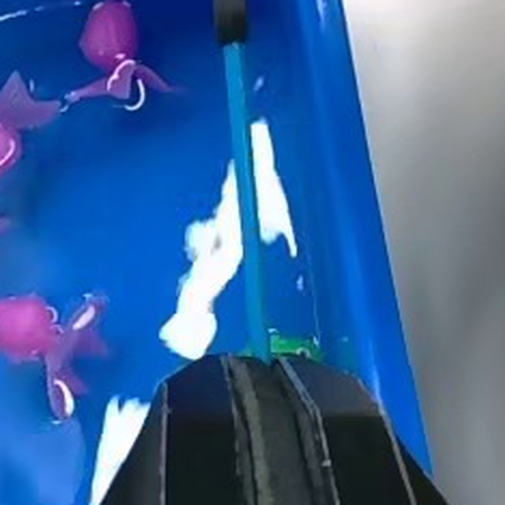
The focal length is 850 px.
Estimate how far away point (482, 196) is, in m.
0.23
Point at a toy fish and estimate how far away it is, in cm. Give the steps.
Position in the image: (108, 41)
Opposite edges: (120, 99), (130, 7)
Size in pixels = sqrt((130 - 120)**2 + (99 - 7)**2) = 93 px
True size ~ 2.6 cm
Distance from the camera = focal length * true size / size in pixels = 850 * 2.6 / 93 = 23.8 cm
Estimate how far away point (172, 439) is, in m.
0.07
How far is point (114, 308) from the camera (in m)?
0.22
